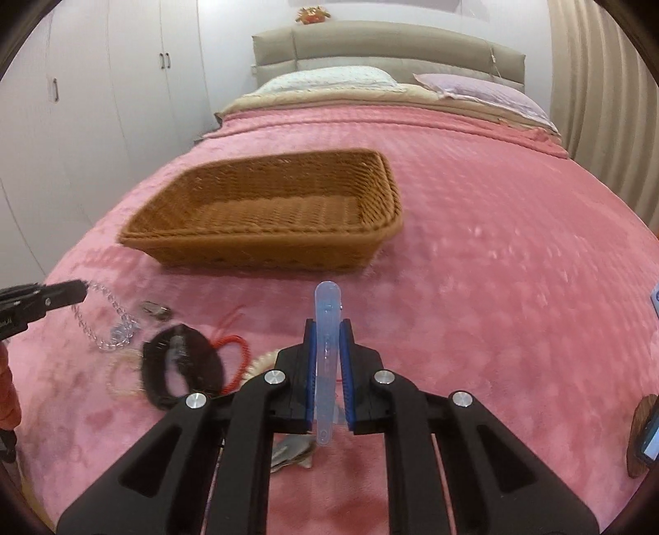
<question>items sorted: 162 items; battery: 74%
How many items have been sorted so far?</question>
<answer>162 items</answer>
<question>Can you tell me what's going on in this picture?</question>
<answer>A black gripper holds a translucent pale blue stick-like object over a pink-covered bed with a wicker basket and some small accessories on it.</answer>
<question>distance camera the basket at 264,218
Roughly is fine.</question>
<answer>Roughly 289 millimeters from the viewpoint.</answer>
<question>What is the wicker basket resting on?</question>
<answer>The wicker basket is on the pink cover of the bed.</answer>
